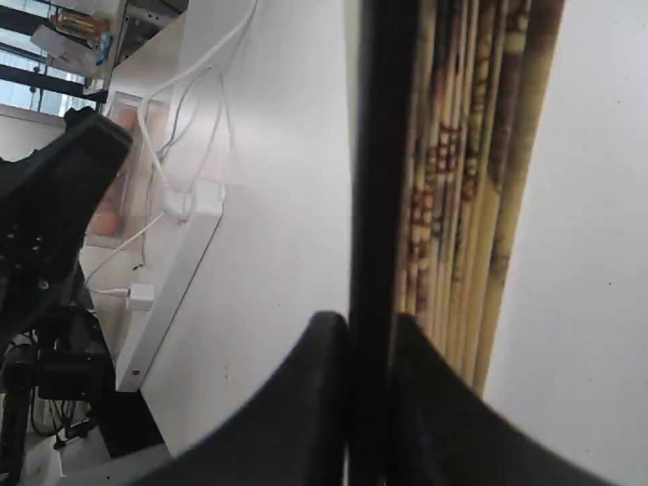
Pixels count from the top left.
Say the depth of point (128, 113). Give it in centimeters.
~136.8 centimeters
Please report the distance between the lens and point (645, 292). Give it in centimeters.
~22.0 centimeters
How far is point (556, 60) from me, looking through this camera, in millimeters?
~269 millimeters
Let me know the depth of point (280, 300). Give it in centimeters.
~52.1 centimeters
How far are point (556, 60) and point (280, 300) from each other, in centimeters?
~31.7 centimeters
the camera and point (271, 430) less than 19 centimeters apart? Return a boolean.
True
